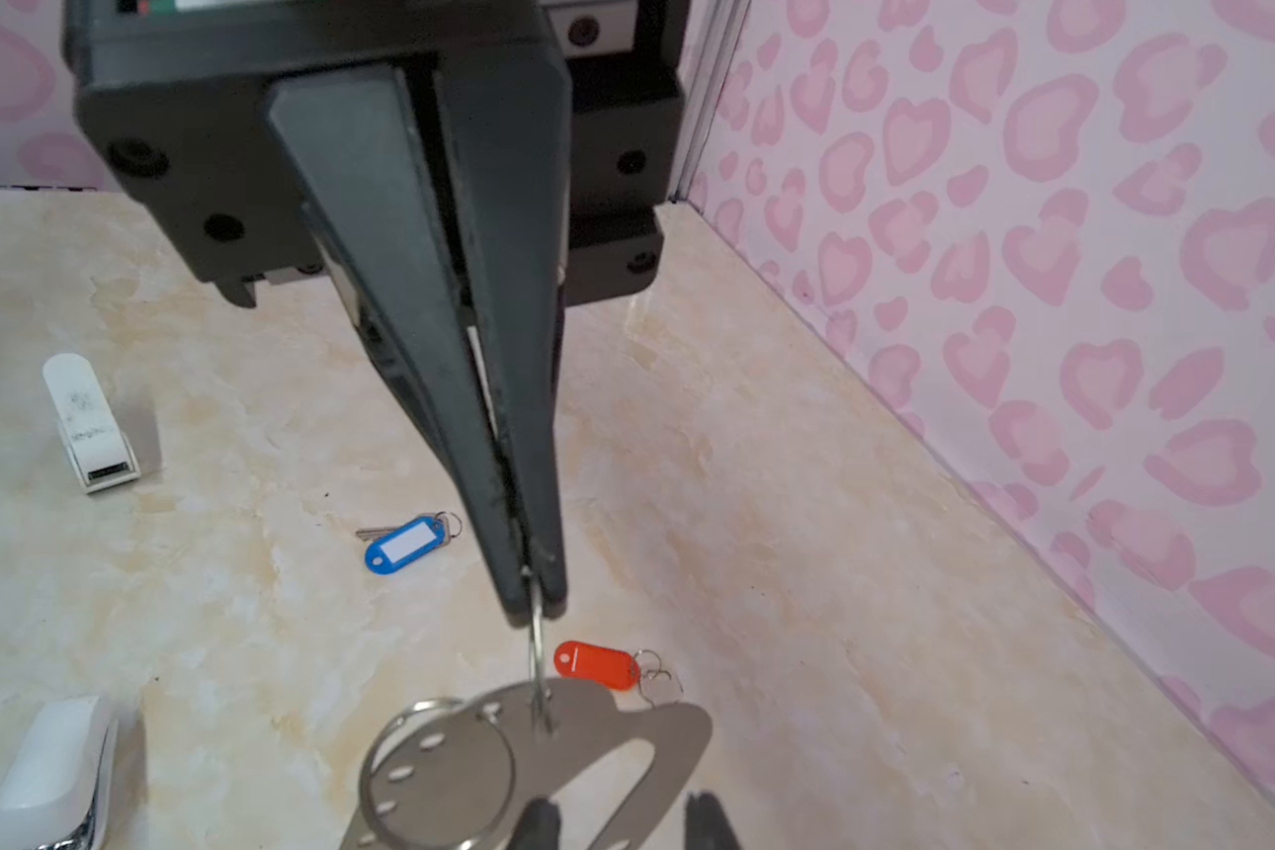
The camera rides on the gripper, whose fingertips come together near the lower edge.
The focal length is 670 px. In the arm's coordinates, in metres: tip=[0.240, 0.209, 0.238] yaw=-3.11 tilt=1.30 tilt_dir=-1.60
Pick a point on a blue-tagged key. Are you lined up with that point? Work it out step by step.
Blue-tagged key: at (418, 539)
Spot straight below the gripper: below the picture
Offset right in the picture ≈ -0.066 m
Offset up in the picture ≈ 0.229 m
Picture right, in the arm's axes = (cos(yaw), sin(yaw)) = (cos(-3.11), sin(-3.11)) = (-1.000, -0.032)
Picture up, in the arm's axes = (-sin(yaw), cos(yaw)) = (0.032, -1.000)
Move = offset right · picture right + offset up · picture up = -0.066 · (-1.000, -0.032) + 0.229 · (0.032, -1.000) = (0.073, -0.227) m
New position = tip + move = (0.240, 0.209) + (0.073, -0.227) = (0.313, -0.018) m
Length of the move = √(0.073² + (-0.227)²) = 0.238 m
Lined up (within 0.02 m)? 0.238 ≥ 0.02, so no
